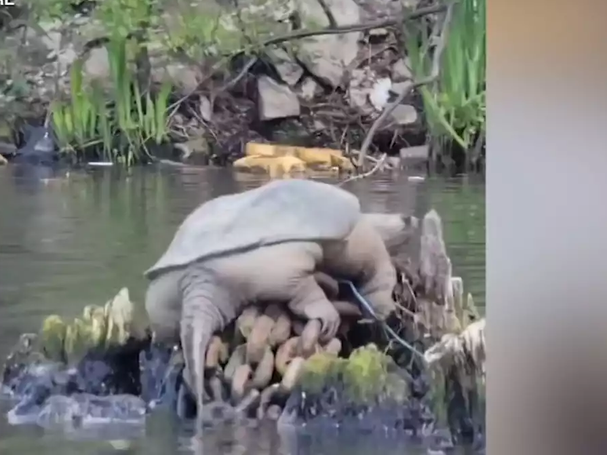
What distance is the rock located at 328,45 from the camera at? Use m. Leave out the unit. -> 3.286
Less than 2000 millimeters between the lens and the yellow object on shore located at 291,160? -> No
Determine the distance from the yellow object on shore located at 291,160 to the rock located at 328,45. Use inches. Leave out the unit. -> 15.0
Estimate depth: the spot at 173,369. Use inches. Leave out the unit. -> 127.2
